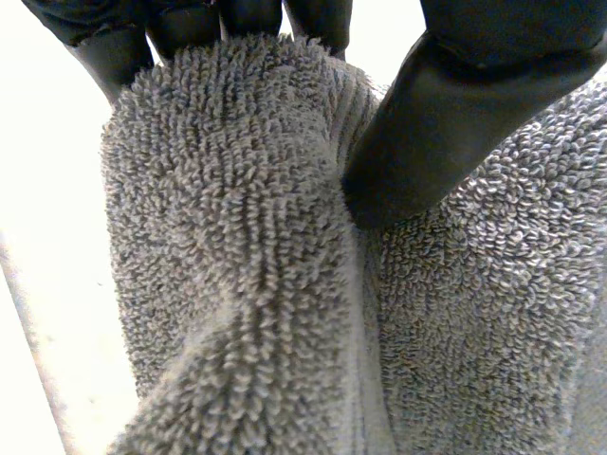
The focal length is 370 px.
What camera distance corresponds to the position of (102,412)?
0.563 m

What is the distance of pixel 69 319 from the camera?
581 millimetres

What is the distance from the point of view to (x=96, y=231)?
0.614 metres

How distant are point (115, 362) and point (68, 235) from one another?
22.0 centimetres

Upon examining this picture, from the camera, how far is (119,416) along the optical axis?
1.854ft

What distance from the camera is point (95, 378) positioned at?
57.0 cm

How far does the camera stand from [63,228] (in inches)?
23.82

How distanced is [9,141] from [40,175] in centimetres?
7.4

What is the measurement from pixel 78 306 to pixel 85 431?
18.7cm

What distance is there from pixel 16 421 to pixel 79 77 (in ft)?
1.826

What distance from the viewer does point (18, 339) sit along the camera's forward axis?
21.84 inches

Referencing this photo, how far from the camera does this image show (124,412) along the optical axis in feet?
1.862

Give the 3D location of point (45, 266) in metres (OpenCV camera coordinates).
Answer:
(-0.413, 0.058, 0.589)

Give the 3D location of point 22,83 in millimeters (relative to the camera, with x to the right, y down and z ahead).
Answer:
(-482, -251, 630)

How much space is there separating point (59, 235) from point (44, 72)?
0.291 meters

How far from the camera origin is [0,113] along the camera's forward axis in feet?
2.011

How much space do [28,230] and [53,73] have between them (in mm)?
280

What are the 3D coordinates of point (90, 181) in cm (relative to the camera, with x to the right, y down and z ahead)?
(-36.3, -8.4, 62.8)
